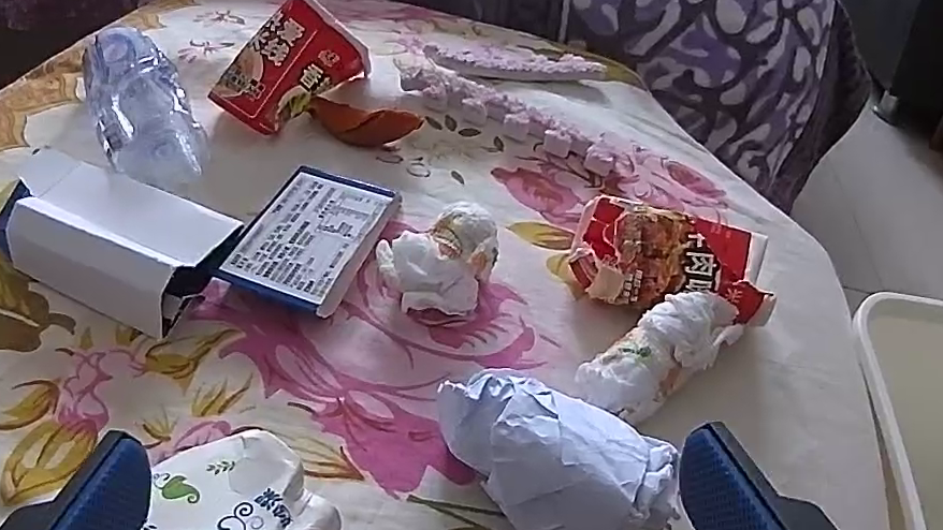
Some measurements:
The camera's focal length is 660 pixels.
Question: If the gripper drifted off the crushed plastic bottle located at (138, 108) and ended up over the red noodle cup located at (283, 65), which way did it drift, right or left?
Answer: Right.

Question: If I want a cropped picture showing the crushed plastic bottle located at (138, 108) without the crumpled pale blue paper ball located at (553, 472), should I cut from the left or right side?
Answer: Right.

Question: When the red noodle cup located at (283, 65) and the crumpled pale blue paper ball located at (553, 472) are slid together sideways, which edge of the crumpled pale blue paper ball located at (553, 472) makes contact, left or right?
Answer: Left.

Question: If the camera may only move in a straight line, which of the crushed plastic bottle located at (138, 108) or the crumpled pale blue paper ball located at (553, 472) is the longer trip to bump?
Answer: The crushed plastic bottle.

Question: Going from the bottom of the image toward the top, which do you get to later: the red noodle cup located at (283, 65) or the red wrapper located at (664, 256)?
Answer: The red noodle cup.

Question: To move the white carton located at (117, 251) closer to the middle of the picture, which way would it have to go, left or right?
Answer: Right.

